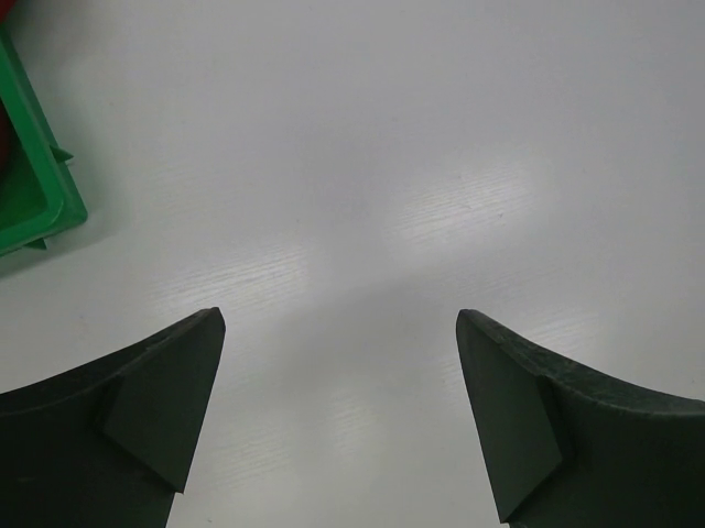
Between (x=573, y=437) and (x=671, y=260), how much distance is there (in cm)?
39.3

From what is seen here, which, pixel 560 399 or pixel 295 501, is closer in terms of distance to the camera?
pixel 560 399

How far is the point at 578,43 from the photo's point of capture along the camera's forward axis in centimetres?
38.2

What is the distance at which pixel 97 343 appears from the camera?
340 millimetres

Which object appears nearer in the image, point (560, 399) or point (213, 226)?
point (560, 399)

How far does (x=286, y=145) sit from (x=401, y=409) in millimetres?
239

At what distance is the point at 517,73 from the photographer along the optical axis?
0.38m

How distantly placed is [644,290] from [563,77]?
0.20 metres

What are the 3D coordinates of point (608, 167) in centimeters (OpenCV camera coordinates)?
(22.4, -9.1, 37.8)

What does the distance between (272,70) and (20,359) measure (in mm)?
308

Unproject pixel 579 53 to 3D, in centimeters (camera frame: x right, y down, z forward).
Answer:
(20.1, -19.5, 38.2)

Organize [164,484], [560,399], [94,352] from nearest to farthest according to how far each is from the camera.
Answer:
[560,399], [164,484], [94,352]

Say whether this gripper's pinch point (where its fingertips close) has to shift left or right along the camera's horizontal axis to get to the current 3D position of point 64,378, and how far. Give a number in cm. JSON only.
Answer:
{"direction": "left", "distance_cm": 5.4}

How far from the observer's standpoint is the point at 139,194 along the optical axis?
348 mm

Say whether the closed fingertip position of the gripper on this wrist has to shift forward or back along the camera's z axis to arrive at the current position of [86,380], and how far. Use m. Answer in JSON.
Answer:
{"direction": "back", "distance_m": 0.063}

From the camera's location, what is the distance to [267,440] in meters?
0.35

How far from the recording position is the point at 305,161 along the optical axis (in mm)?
360

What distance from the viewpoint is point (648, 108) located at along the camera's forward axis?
0.38 m

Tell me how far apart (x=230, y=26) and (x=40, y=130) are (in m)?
0.17

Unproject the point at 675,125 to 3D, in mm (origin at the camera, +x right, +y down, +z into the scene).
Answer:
(289, -130, 384)

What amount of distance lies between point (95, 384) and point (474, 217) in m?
0.33

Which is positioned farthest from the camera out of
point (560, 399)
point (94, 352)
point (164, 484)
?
point (94, 352)

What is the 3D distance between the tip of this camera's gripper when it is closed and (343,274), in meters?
0.21

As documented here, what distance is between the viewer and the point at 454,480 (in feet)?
1.17

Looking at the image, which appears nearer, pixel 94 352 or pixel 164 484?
pixel 164 484

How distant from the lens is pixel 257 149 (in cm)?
35.7

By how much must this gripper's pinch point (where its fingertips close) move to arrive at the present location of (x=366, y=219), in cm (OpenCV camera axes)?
(1.5, -5.9, 21.2)
